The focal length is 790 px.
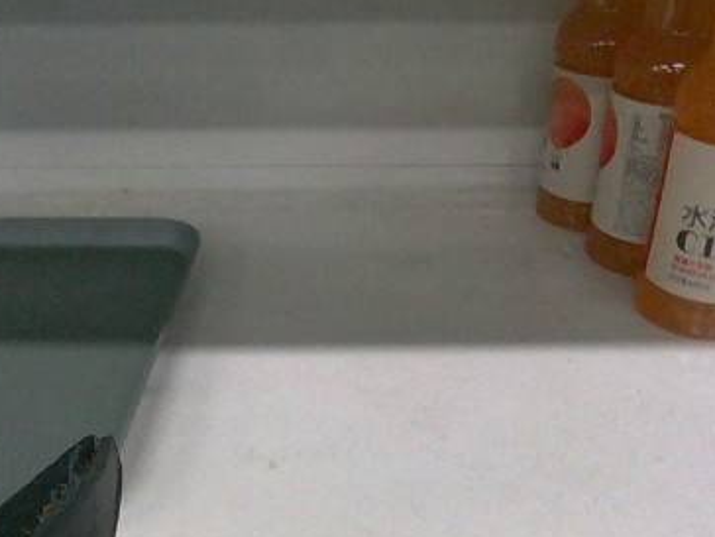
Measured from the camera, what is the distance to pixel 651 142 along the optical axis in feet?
1.404

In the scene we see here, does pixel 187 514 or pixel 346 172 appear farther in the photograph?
pixel 346 172

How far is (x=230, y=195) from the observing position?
22.86 inches

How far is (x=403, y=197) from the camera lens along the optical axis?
0.574 meters

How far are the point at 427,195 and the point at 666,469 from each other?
29.6 centimetres

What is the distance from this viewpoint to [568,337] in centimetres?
41.7

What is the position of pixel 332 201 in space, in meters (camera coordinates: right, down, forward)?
(-0.018, -0.048, 0.569)

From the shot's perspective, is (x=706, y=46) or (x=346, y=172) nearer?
(x=706, y=46)

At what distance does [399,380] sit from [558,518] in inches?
4.15

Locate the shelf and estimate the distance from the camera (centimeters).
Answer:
(466, 423), 35.2 centimeters

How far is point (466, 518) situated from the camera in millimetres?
302

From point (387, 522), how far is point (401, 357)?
11.3 centimetres

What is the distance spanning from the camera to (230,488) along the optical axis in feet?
1.037

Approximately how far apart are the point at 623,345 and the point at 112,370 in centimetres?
25.7

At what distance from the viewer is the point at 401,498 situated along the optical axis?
311mm

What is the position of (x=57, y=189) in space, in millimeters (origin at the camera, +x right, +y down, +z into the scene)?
(-223, -59, 589)

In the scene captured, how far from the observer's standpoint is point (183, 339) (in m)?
0.413

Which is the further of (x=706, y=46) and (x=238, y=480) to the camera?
(x=706, y=46)
